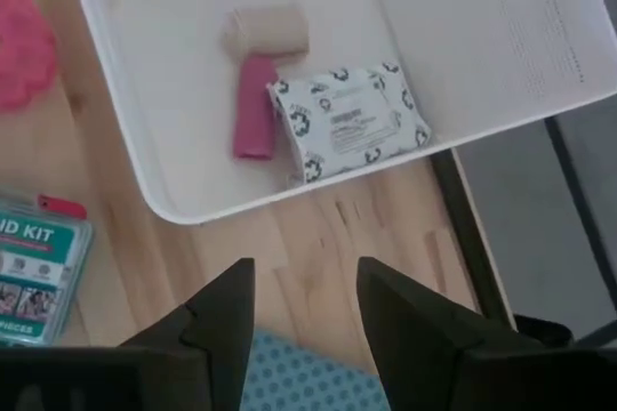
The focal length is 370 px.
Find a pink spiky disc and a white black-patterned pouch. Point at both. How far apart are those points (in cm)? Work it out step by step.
Pink spiky disc: at (1, 51), depth ≈ 37.0 cm
White black-patterned pouch: at (350, 114), depth ≈ 39.4 cm
Gap in the image plane ≈ 36.1 cm
Depth gap = 39.4 − 37.0 = 2.4 cm
Distance = √(gap in the image plane² + depth gap²) = √(36.1² + 2.4²) = 36.2 cm
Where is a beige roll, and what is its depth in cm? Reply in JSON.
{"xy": [266, 29], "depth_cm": 41.6}
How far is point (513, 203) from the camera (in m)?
1.569
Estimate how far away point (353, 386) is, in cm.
38.1
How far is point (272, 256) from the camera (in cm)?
41.9
